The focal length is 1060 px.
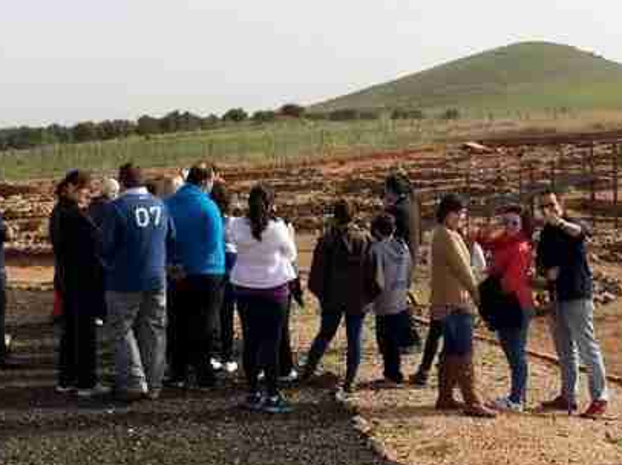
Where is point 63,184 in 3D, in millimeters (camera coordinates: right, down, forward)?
(-1933, -377, 8287)

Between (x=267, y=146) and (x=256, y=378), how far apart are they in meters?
45.2

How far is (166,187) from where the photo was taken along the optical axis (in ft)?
29.1

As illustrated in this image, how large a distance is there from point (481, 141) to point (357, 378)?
40213mm

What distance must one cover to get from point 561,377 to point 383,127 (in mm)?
58079

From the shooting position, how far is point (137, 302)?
7.95 meters

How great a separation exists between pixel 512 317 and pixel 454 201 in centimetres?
107

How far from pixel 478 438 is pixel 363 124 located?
2625 inches

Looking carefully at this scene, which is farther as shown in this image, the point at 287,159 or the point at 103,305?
the point at 287,159

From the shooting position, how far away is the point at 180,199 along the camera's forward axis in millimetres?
8191

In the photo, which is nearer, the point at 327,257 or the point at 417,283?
the point at 327,257

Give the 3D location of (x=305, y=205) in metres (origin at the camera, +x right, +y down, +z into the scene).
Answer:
(-0.13, -0.67, 26.60)

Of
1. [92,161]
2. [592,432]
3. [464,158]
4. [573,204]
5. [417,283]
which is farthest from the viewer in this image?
[92,161]

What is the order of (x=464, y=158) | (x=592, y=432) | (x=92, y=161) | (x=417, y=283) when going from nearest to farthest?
(x=592, y=432) → (x=417, y=283) → (x=464, y=158) → (x=92, y=161)

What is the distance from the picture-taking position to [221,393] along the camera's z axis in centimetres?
839

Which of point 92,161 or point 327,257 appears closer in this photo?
point 327,257

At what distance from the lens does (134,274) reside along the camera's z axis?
307 inches

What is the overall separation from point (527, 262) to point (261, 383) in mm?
2363

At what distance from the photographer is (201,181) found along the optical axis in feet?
27.0

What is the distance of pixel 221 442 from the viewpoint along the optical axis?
7096mm

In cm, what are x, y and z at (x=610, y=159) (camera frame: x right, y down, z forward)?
(960, -233, 3394)

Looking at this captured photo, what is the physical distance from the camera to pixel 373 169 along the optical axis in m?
37.6

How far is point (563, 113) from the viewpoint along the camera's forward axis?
216 ft
